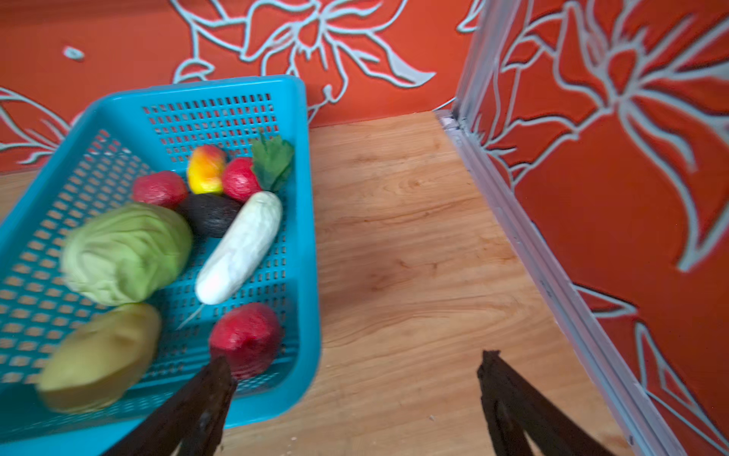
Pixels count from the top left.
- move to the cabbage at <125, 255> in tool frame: 0.197 metres left; 0.038 metres down; 0.125 metres forward
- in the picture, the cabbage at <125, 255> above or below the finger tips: above
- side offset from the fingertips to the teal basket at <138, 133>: 0.291 metres left
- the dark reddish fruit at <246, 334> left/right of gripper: left
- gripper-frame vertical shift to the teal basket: 0.029 metres up
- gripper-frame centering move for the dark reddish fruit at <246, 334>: 0.087 metres left; 0.086 metres down
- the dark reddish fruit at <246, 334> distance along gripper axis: 0.087 metres
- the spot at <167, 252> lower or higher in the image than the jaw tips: higher
